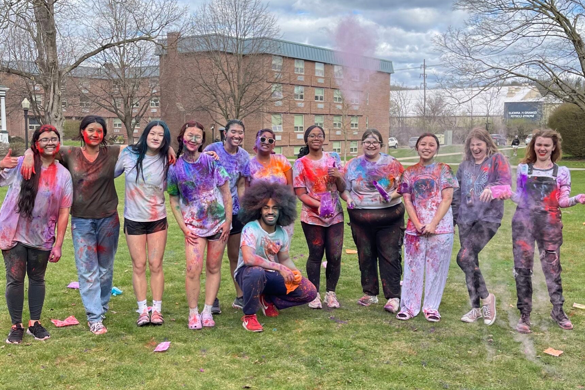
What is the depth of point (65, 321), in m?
5.340
